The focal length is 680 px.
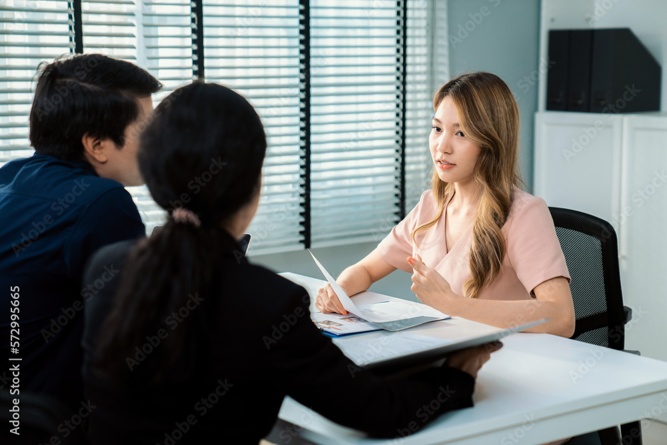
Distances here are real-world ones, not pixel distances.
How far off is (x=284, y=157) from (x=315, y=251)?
52 cm

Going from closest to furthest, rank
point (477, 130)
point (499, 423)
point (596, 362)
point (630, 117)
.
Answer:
point (499, 423), point (596, 362), point (477, 130), point (630, 117)

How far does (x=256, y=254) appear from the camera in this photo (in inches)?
128

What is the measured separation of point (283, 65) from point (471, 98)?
1604 millimetres

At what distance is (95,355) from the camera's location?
899 mm

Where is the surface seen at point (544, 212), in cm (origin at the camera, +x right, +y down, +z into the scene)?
(54, -3, 173)

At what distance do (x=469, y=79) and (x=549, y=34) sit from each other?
1924 millimetres

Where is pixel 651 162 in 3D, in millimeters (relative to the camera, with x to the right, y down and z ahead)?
(1437, -271, 3064)

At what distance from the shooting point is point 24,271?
1.22 m

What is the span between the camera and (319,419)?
43.1 inches

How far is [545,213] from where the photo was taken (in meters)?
1.73

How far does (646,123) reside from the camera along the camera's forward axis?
3.07 meters

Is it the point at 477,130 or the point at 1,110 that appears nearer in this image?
the point at 477,130

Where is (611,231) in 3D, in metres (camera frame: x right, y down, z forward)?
(0.73, 0.02, 1.79)

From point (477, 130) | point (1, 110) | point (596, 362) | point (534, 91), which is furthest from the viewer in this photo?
point (534, 91)

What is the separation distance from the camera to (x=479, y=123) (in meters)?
1.80

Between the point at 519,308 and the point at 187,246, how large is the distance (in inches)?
38.0

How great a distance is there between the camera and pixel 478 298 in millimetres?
1745

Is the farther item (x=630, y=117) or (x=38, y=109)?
(x=630, y=117)

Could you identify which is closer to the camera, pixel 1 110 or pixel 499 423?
pixel 499 423

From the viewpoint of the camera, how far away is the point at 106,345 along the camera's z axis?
2.81ft

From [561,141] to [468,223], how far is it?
1.86 m

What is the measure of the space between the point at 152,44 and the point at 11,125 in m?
0.67
